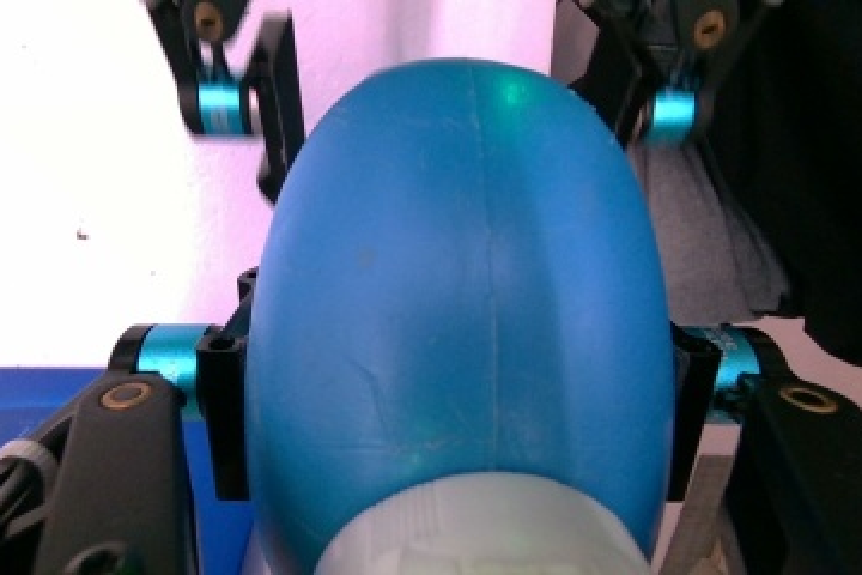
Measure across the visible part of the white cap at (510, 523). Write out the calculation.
Actual span ≈ 3.0 cm
Edges: (348, 523), (621, 523)
Span in the image = 621 - 348 = 273 px
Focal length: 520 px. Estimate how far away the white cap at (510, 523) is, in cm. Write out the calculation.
Depth = focal length · actual span / span in the image = 520 · 3.0 / 273 = 5.7 cm
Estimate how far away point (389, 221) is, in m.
0.068
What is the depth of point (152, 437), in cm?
6.4
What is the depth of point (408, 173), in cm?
6.9
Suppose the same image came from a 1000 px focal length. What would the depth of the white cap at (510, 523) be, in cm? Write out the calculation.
Depth = focal length · actual span / span in the image = 1000 · 3.0 / 273 = 11.0 cm
